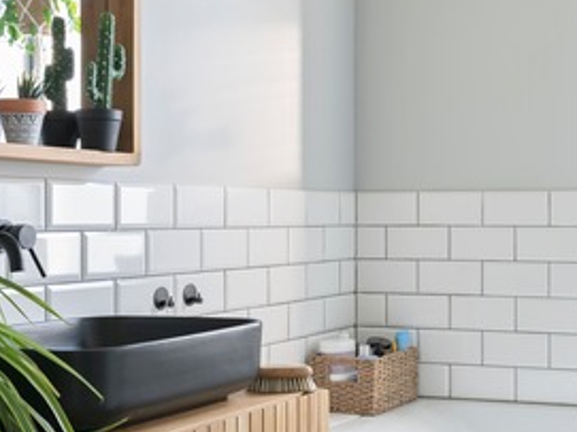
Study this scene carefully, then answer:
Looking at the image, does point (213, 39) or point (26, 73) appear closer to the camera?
point (26, 73)

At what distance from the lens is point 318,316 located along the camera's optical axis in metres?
3.62

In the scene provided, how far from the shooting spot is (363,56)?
3.86 m

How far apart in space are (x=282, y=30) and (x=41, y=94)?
107 centimetres

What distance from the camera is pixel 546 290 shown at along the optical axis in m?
3.57

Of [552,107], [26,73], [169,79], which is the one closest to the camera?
[26,73]

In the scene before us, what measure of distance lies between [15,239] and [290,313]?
131 cm

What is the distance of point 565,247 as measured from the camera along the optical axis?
353cm

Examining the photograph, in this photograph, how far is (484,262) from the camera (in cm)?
366

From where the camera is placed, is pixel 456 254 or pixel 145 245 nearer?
pixel 145 245

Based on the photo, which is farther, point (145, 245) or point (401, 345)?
point (401, 345)

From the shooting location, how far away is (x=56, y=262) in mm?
2560

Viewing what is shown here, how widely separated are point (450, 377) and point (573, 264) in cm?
55

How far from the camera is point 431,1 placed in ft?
12.3

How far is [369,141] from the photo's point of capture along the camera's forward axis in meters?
3.85

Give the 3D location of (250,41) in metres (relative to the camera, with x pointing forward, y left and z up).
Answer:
(3.25, 0.10, 0.48)

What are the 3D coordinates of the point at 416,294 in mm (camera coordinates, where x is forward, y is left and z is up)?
(3771, -410, -255)

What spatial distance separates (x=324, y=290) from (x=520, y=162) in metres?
0.73

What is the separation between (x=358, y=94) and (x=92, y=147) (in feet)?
4.77

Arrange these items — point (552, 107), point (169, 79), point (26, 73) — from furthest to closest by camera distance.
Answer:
point (552, 107), point (169, 79), point (26, 73)

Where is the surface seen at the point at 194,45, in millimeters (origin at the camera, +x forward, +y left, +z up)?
(3002, 229, 427)

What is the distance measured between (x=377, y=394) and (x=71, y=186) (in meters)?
1.29

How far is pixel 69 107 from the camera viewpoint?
257 centimetres
